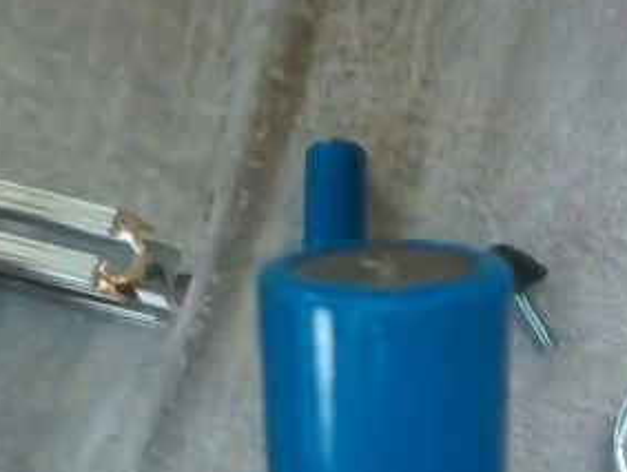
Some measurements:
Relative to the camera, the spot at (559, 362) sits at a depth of 369 millimeters.
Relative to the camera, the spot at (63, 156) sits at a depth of 420 millimeters.
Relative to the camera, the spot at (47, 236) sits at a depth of 386 millimeters.
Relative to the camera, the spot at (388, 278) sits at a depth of 79 millimeters.
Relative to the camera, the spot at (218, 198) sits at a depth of 405 millimeters.
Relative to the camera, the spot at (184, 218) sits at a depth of 405 millimeters.
